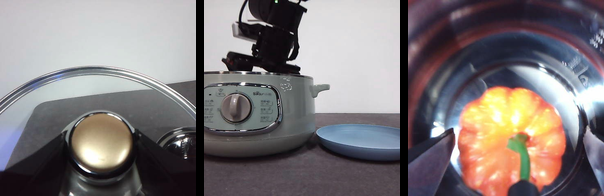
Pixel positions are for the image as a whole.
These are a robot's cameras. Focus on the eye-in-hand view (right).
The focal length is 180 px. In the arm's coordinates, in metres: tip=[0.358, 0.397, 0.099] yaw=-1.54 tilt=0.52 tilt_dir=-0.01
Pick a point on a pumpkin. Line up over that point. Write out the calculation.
Pumpkin: pixel (512, 141)
Where the gripper would land: (520, 133)
Gap right in the image ~ -0.005 m
Gap up in the image ~ -0.003 m
Image right, in the arm's axes = (cos(yaw), sin(yaw)) = (cos(-1.54), sin(-1.54)) = (0.031, -1.000)
Image up, in the arm's axes = (-sin(yaw), cos(yaw)) = (1.000, 0.031)
Move = gap right * image right + gap up * image up = -0.005 * (0.031, -1.000) + (-0.003) * (1.000, 0.031) = (-0.003, 0.005) m
Goal = tip + move = (0.358, 0.397) + (-0.003, 0.005) = (0.355, 0.402) m
Distance to move = sqrt((-0.003)**2 + 0.005**2) = 0.006 m
Already lined up (within 0.02 m)? 0.006 < 0.02, so yes
